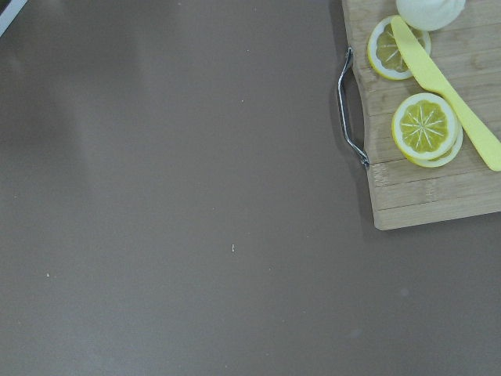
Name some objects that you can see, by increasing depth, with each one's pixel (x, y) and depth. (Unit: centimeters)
1. lemon slice: [425, 127]; 32.6 cm
2. yellow knife: [426, 73]; 33.0 cm
3. lemon slice: [383, 56]; 33.4 cm
4. lemon slice: [452, 153]; 33.4 cm
5. wooden cutting board: [403, 193]; 34.5 cm

